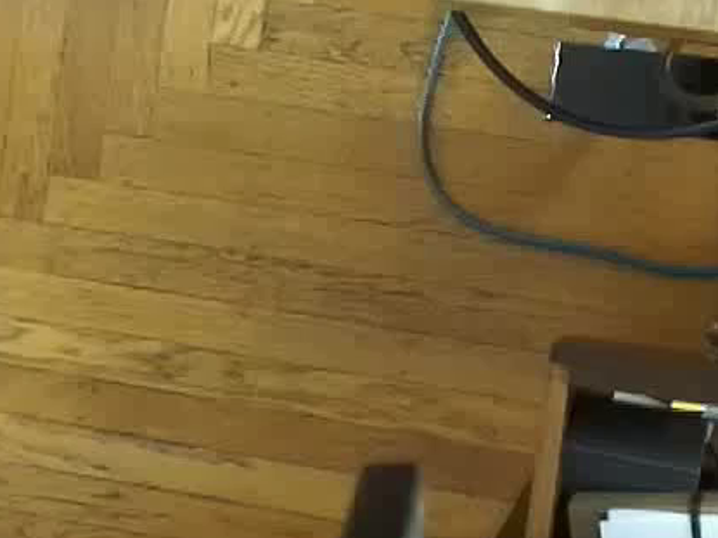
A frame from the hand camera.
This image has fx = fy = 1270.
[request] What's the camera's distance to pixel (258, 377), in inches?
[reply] 54.5 inches.
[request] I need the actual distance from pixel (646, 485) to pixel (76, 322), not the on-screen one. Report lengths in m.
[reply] 0.888 meters.
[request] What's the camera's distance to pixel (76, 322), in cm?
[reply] 143.5 centimeters.
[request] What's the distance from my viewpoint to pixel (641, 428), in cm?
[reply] 69.2 centimeters.
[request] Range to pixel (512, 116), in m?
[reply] 1.300 meters.
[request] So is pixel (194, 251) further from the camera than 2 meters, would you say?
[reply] No.
